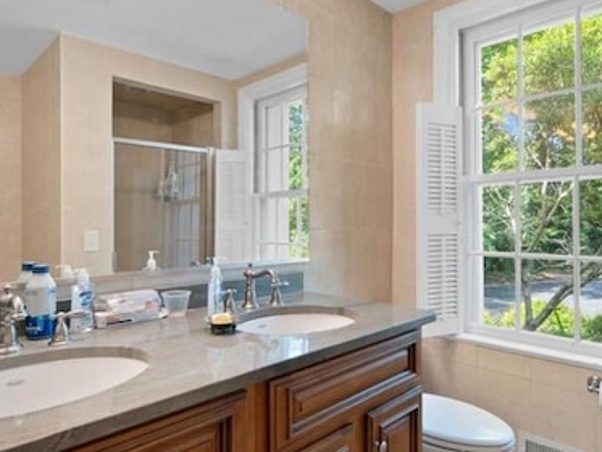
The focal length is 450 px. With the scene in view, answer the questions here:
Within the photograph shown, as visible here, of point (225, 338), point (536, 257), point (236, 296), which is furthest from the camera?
point (536, 257)

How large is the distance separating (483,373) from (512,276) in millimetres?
477

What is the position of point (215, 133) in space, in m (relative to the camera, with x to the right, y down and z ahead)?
(-0.32, -0.35, 1.67)

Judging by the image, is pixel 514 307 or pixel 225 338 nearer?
pixel 225 338

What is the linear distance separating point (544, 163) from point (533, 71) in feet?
1.43

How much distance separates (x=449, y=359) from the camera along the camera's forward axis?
2.21 meters

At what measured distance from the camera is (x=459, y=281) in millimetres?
2233

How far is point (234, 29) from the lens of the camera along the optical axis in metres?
1.73

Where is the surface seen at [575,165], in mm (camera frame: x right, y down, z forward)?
(1183, -261, 1910)

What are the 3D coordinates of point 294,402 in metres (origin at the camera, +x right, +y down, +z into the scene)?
(-0.01, 0.41, 1.05)

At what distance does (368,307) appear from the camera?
1.64 meters

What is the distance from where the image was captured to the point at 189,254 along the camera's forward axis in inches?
62.6

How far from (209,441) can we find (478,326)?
1.69m

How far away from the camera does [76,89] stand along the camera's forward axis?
1.32m

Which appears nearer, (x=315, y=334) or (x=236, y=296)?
(x=315, y=334)

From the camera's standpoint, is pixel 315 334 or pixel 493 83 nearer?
pixel 315 334

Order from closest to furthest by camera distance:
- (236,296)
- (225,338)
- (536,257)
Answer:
1. (225,338)
2. (236,296)
3. (536,257)

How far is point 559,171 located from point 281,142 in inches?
48.0

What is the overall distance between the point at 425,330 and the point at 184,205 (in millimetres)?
1298

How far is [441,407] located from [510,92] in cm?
148

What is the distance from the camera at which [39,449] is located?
64 centimetres

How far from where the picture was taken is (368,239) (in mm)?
2288

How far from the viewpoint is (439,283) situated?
219 cm
